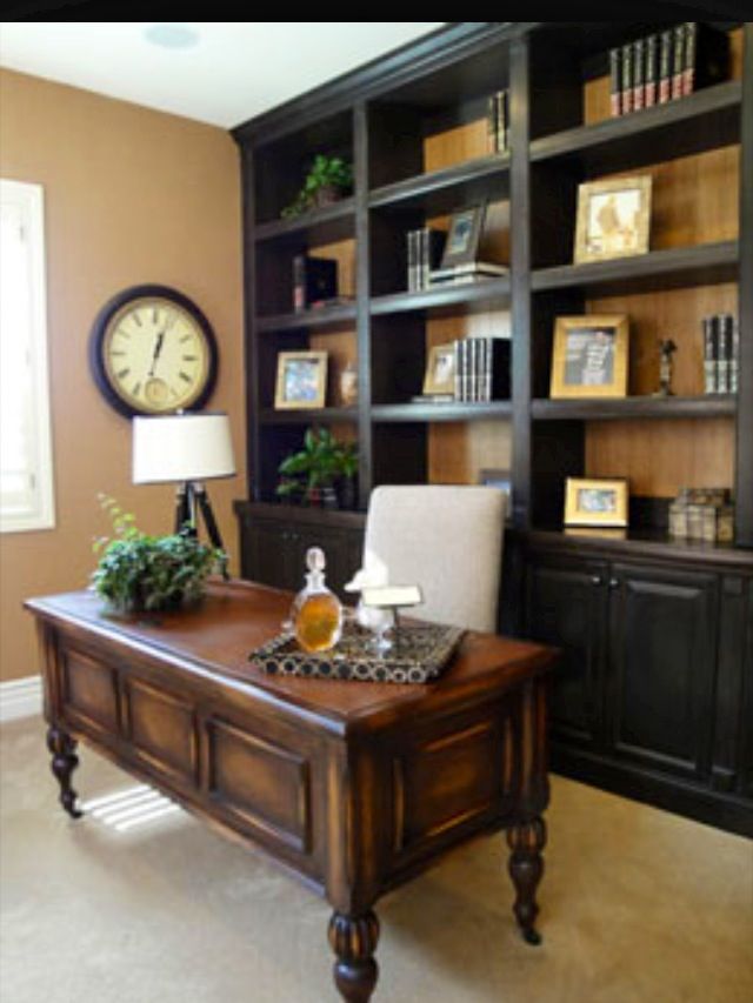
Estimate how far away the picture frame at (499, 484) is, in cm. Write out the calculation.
Edge pixels: (504, 469), (507, 522)
Physical size: about 23.1 cm
Size in the image = sqrt((507 - 504)^2 + (522 - 469)^2) = 53 px
Focal length: about 810 px
Depth = focal length * physical size / size in the image = 810 * 23.1 / 53 = 353.0 cm
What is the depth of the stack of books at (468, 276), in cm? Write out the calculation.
Edge pixels: (428, 280), (507, 268)
Physical size: about 32.9 cm
Size in the image = sqrt((507 - 428)^2 + (280 - 268)^2) = 80 px
Depth = focal length * physical size / size in the image = 810 * 32.9 / 80 = 333.1 cm
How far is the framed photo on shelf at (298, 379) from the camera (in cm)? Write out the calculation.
Edge pixels: (301, 350), (301, 408)
Physical size: about 30.2 cm
Size in the image = 408 - 350 = 58 px
Depth = focal length * physical size / size in the image = 810 * 30.2 / 58 = 421.8 cm
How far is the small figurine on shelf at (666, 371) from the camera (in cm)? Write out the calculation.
Edge pixels: (668, 338), (665, 396)
Physical size: about 20.9 cm
Size in the image = sqrt((668 - 665)^2 + (396 - 338)^2) = 58 px
Depth = focal length * physical size / size in the image = 810 * 20.9 / 58 = 291.9 cm
